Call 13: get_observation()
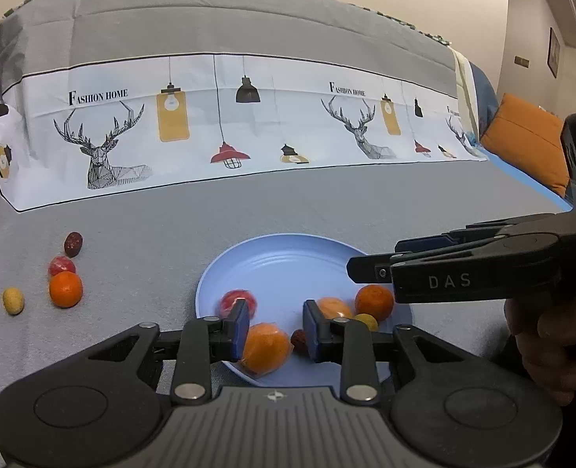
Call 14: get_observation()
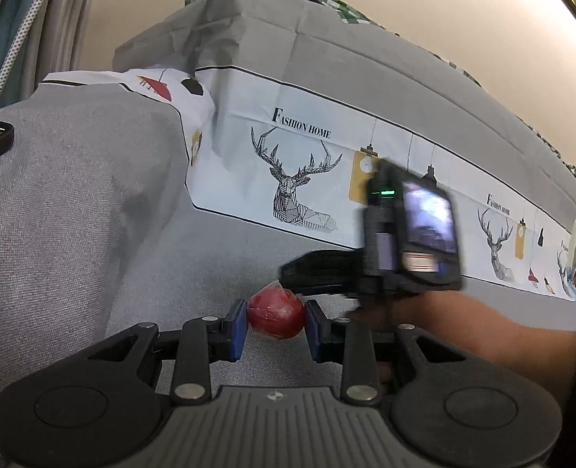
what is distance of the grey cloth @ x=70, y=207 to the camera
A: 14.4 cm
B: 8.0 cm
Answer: A
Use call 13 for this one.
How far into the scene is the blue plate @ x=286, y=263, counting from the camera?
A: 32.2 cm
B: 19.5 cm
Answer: A
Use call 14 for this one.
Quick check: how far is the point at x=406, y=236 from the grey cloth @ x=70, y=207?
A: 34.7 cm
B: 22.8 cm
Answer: B
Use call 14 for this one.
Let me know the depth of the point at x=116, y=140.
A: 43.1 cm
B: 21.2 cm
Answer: B
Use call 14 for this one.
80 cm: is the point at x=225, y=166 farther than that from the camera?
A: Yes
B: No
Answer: B
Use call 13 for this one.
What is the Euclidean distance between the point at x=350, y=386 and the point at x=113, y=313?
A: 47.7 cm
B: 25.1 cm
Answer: B
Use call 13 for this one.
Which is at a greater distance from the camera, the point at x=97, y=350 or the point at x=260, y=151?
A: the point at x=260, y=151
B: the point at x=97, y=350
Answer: A
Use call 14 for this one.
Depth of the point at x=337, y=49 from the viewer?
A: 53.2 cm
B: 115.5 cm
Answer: A
